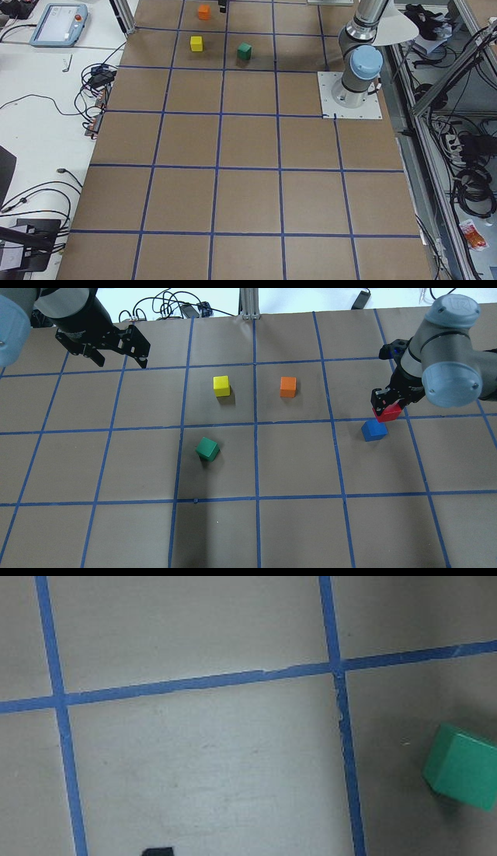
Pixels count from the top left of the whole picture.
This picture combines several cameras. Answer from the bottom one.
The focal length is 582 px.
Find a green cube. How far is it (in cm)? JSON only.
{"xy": [467, 768], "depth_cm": 45.2}
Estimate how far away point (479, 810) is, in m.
0.506
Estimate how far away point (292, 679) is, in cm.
50.0
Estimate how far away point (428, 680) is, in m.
0.500
